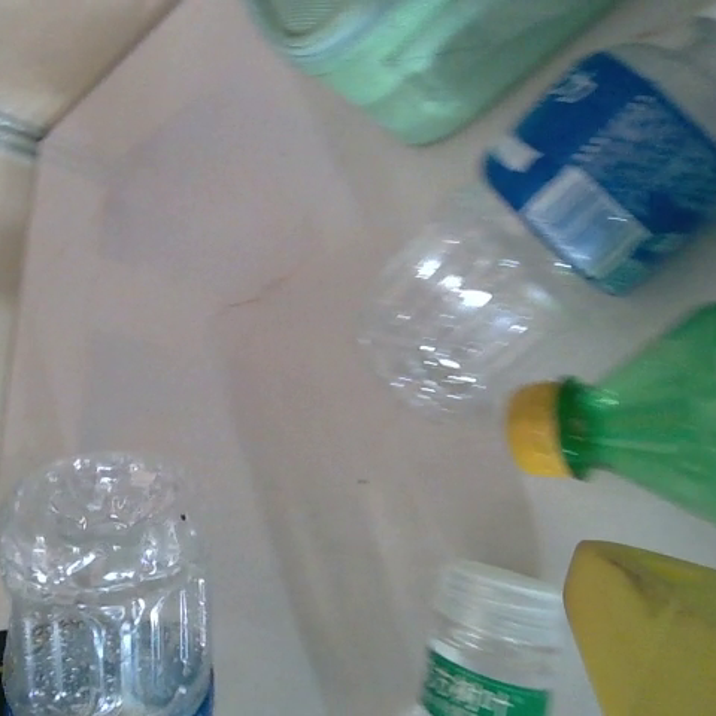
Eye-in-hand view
If the green-labelled bottle at pixel x=664, y=424 tows the yellow cap at pixel x=531, y=416 behind it, which way is the pair heading in the image, right or left?
a: right b: left
a: right
Project the centers of the yellow cap at pixel x=531, y=416 and the green-labelled bottle at pixel x=664, y=424 onto the image's horizontal axis. Which end of the resulting interval, left or right, comes from the green-labelled bottle at pixel x=664, y=424?
a: left b: right
b: right
